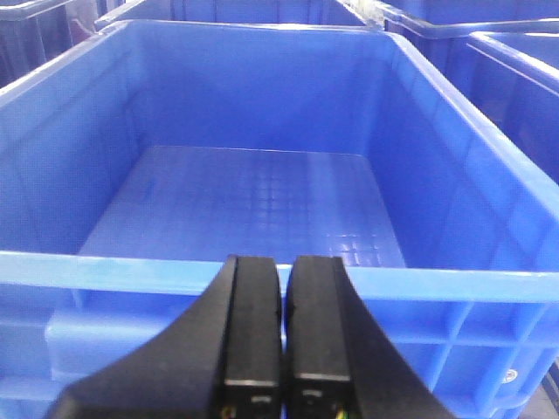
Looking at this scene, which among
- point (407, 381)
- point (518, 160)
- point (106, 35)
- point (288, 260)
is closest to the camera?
point (407, 381)

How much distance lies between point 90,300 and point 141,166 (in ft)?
1.25

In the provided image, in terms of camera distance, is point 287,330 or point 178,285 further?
point 178,285

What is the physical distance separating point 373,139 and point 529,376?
36.7 cm

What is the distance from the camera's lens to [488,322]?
172 millimetres

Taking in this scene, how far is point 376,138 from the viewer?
1.695 ft

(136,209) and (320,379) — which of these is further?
(136,209)

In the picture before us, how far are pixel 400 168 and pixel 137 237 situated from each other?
26.2 centimetres

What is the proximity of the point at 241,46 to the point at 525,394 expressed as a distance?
1.437ft

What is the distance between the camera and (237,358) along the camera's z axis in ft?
0.27

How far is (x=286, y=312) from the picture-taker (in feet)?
0.33

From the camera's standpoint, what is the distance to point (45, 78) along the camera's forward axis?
1.044 feet

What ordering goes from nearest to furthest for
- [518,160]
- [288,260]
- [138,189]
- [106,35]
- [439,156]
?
[518,160]
[439,156]
[288,260]
[106,35]
[138,189]

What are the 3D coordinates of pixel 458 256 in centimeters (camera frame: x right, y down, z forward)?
(12.5, 4.4, 28.6)

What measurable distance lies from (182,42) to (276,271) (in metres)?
0.46

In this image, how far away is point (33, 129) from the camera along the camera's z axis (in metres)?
0.31

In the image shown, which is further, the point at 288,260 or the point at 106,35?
the point at 106,35

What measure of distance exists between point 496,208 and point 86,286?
8.48 inches

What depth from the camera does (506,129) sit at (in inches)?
18.79

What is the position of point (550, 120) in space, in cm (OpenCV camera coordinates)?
(26.2, -6.5, 40.5)

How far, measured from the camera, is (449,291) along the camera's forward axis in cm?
15.8

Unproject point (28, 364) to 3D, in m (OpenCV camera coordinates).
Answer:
(-0.104, 0.076, 0.188)

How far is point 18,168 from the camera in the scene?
0.953 feet
